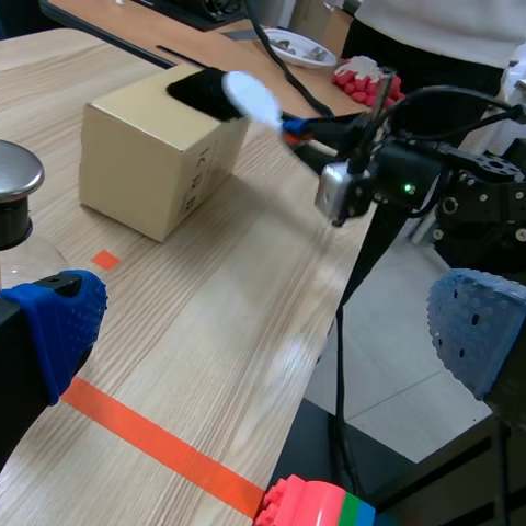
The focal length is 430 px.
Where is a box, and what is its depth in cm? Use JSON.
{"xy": [156, 153], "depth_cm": 35.9}
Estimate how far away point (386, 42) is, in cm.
96.1
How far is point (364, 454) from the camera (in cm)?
56.5
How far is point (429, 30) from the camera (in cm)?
88.9
